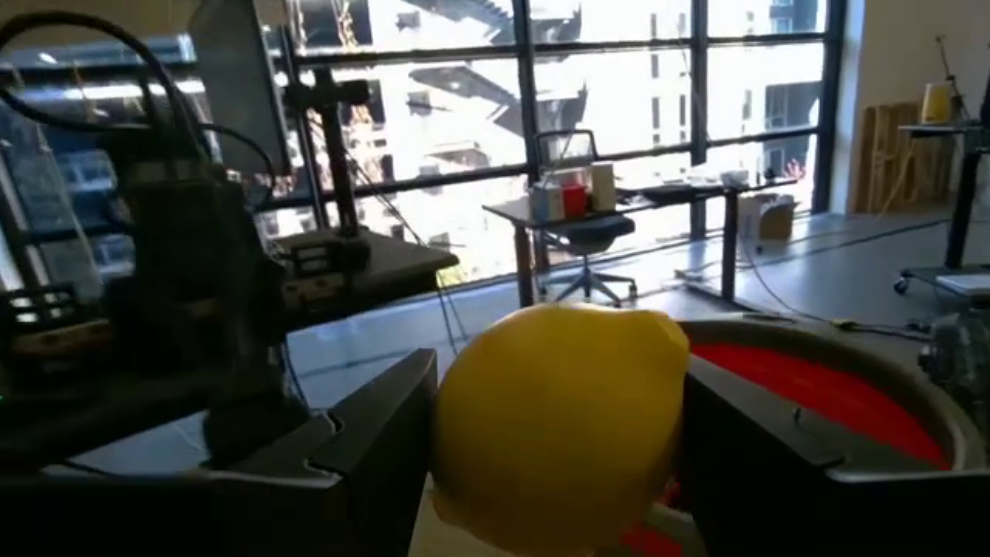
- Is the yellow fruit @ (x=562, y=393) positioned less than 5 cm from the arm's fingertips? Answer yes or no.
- Yes.
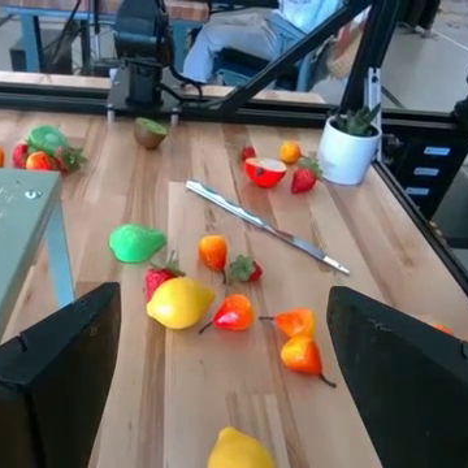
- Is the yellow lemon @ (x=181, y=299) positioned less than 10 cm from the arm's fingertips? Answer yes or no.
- No.
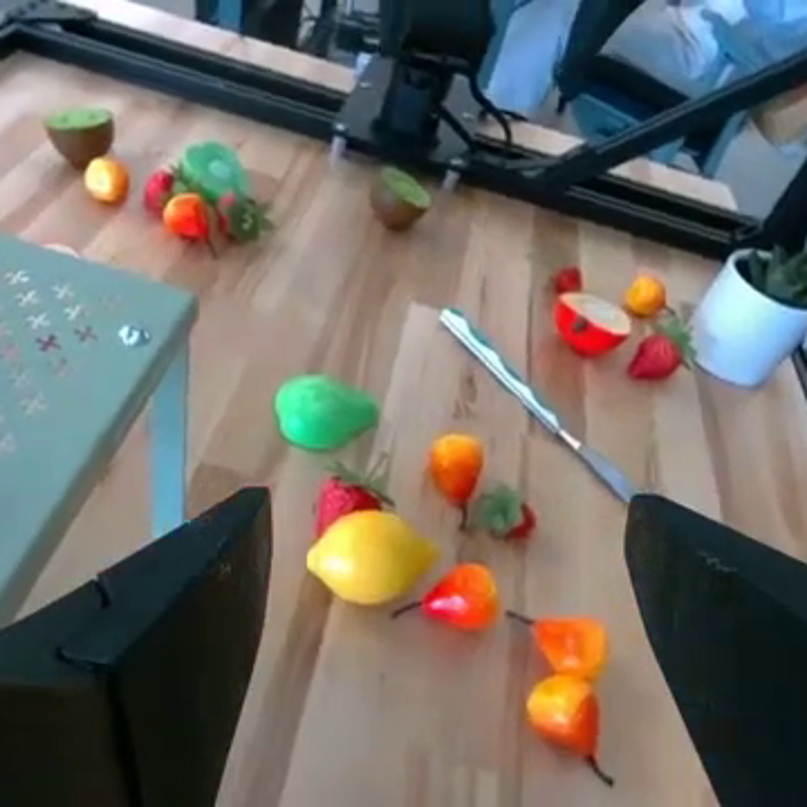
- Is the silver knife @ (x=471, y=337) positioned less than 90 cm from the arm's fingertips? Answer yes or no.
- Yes.
